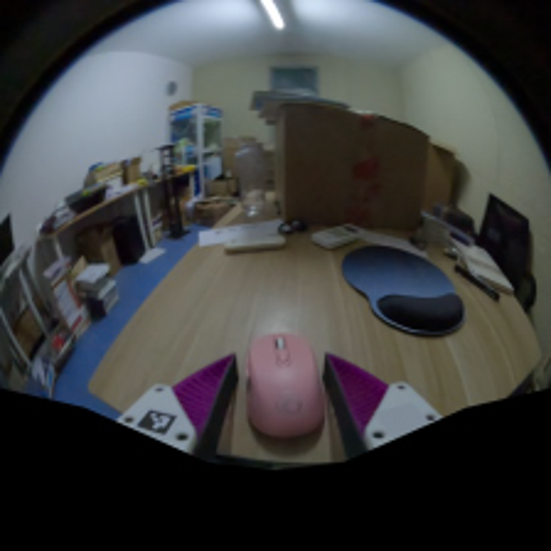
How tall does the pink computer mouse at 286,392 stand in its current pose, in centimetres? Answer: It's 3.8 centimetres tall.
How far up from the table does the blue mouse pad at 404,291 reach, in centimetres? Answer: It's 2.5 centimetres tall.
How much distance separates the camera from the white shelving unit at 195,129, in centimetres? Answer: It's roughly 259.1 centimetres from the lens.
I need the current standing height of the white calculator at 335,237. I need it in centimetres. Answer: I'd say 1.7 centimetres.
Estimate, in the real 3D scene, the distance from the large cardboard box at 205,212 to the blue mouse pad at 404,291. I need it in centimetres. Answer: 269.6 centimetres
